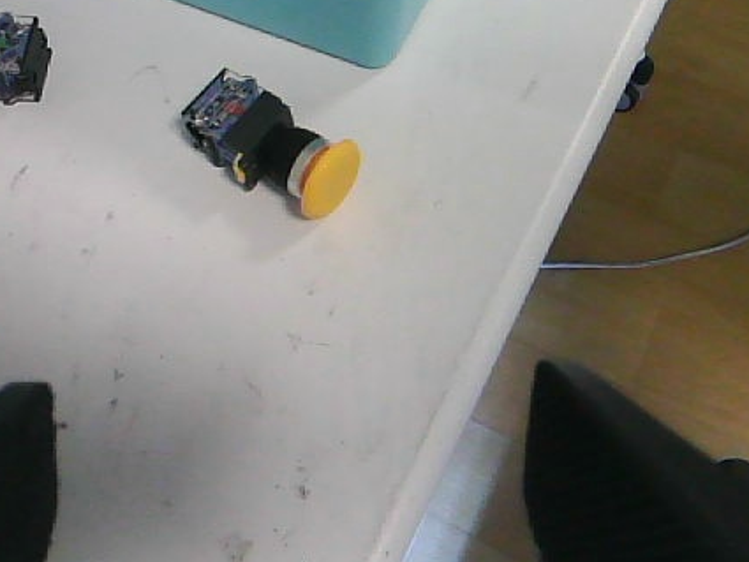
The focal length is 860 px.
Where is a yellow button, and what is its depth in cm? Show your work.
Pixel: (333, 171)
Endpoints: (310, 217), (348, 141)
Span in the image = √((348 - 310)² + (217 - 141)²) = 85 px
Real span ≈ 3.6 cm
Depth = focal length × real span / span in the image = 860 × 3.6 / 85 = 36.4 cm
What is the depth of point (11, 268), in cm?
38.2
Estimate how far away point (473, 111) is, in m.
0.406
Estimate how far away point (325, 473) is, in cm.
32.9
